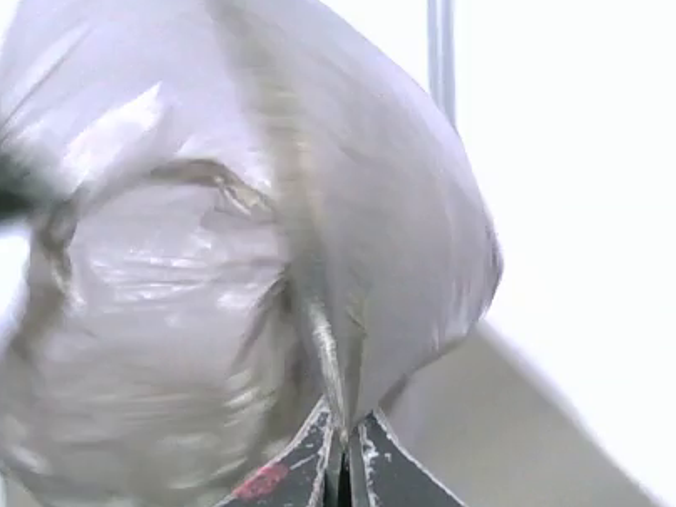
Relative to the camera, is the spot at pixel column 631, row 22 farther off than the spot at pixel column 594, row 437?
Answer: no
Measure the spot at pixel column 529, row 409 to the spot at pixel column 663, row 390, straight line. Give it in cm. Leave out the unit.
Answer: 18
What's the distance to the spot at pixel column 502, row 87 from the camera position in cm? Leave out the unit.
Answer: 84
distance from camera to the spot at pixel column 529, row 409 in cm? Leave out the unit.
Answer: 85
